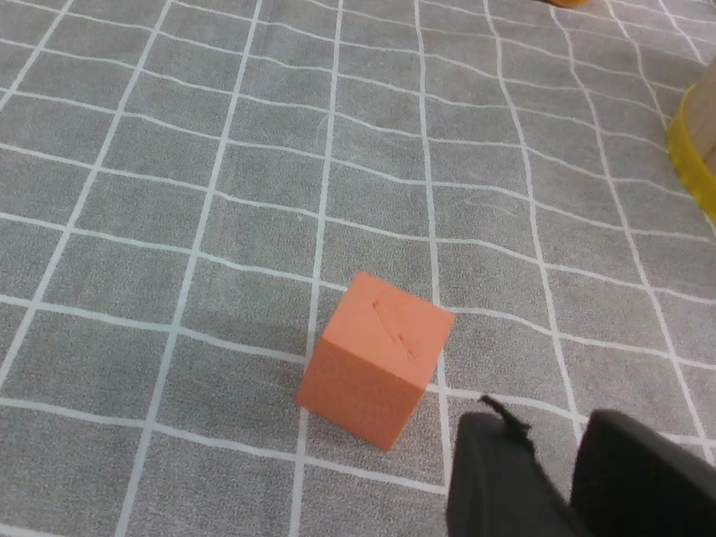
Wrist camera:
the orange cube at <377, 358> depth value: 8.9 inches
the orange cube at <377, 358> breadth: 1.3 inches
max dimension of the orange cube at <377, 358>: 1.9 inches
